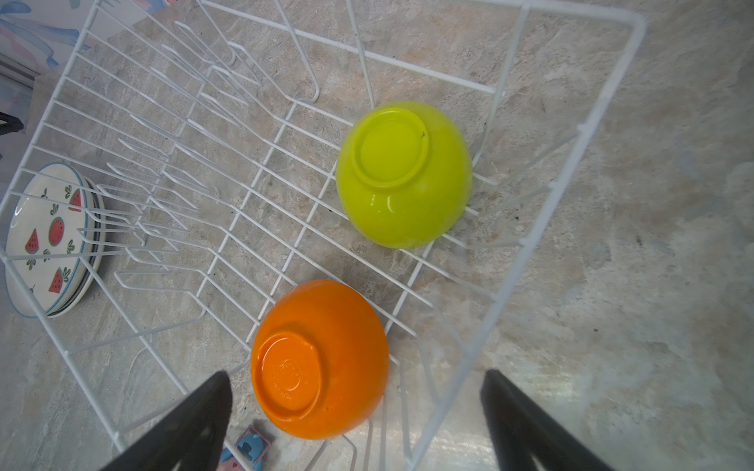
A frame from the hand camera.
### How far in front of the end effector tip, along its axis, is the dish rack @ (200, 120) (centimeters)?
approx. 33 centimeters

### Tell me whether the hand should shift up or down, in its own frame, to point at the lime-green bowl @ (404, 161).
up

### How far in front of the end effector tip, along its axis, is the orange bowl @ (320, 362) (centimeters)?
approx. 6 centimeters

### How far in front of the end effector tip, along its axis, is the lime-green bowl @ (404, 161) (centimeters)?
approx. 11 centimeters

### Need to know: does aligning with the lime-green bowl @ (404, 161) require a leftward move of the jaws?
no

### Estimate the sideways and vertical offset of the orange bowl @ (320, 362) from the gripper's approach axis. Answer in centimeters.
2 centimeters to the left and 6 centimeters down

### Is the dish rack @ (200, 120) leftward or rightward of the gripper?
left

